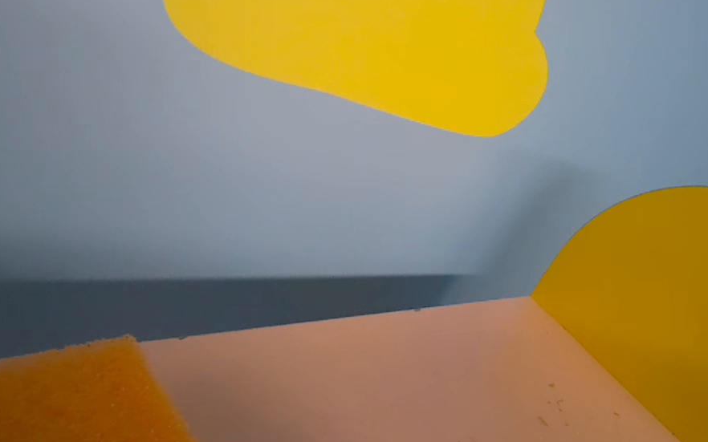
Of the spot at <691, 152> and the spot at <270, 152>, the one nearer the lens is the spot at <270, 152>.
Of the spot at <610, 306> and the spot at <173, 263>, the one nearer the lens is the spot at <173, 263>.
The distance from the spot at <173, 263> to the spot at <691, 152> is 490mm.
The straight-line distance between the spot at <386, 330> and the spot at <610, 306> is 171mm.
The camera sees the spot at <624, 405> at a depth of 328mm.
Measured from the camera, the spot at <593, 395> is 323mm away.
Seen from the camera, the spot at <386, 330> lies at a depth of 287mm.
